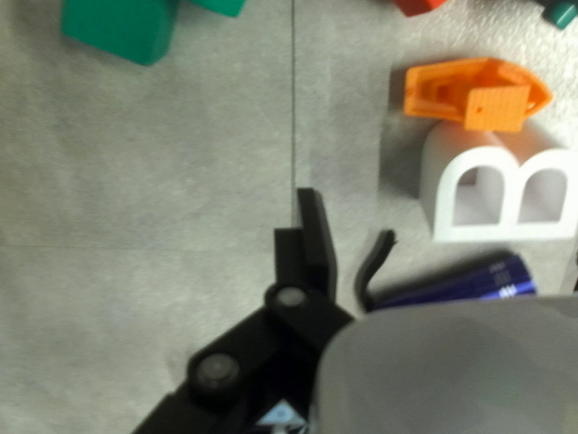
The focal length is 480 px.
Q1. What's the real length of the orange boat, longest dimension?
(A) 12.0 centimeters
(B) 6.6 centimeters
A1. (B)

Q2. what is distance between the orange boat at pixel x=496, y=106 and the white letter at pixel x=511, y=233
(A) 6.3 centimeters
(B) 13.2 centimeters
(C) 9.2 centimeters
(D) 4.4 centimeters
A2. (A)

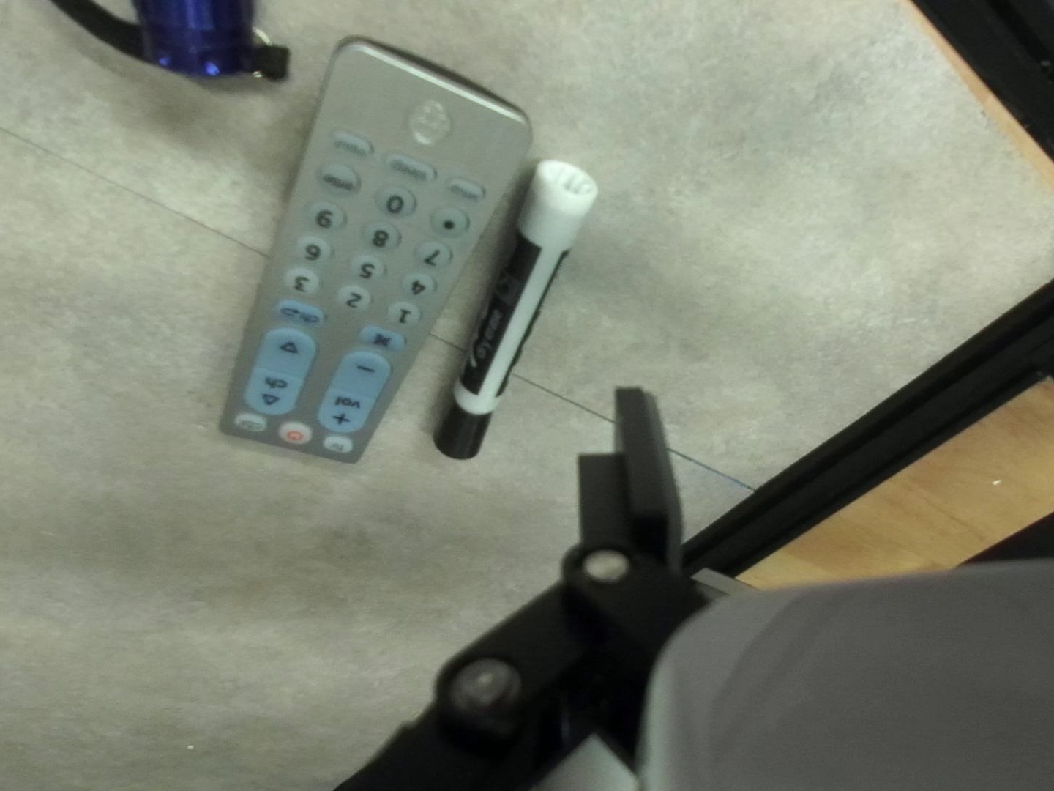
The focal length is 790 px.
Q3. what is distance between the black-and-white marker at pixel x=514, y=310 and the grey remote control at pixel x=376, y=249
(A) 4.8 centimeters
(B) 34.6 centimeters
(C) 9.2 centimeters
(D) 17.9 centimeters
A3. (A)

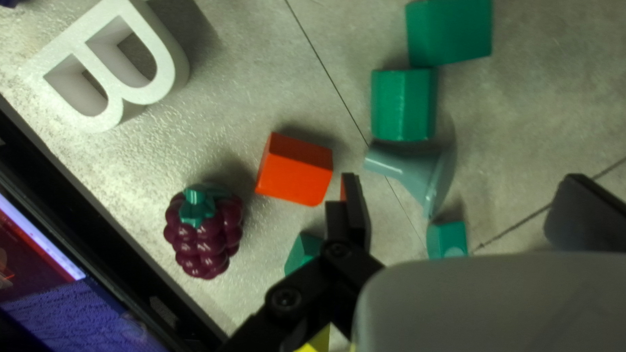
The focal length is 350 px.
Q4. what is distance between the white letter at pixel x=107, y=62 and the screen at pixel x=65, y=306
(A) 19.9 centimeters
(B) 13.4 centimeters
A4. (A)

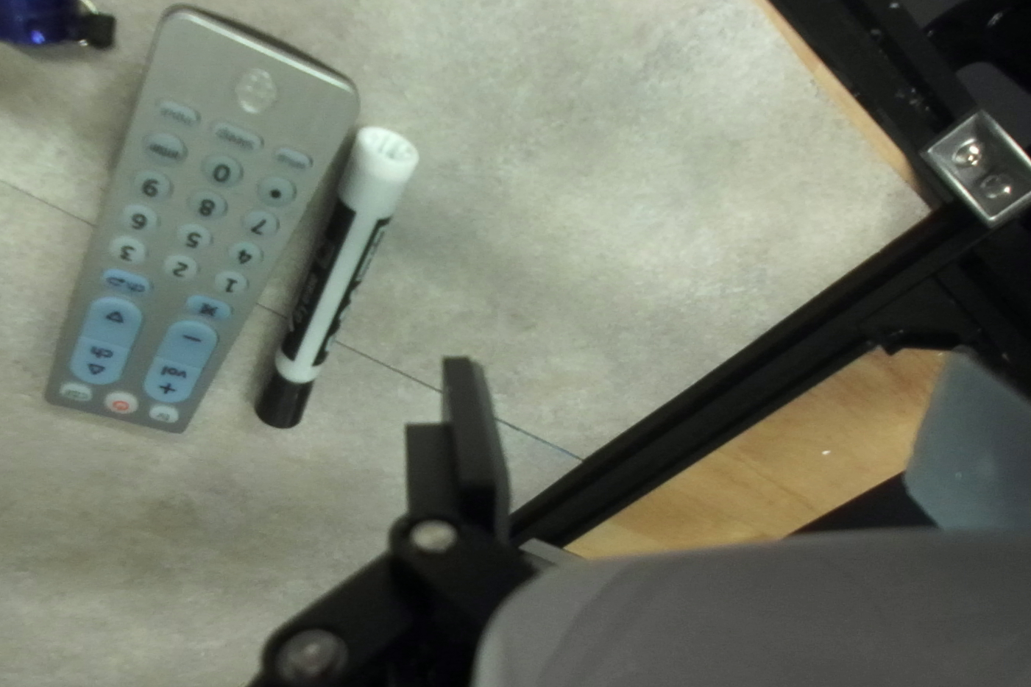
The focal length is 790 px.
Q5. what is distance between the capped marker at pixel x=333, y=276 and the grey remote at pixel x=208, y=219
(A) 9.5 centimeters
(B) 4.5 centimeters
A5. (B)

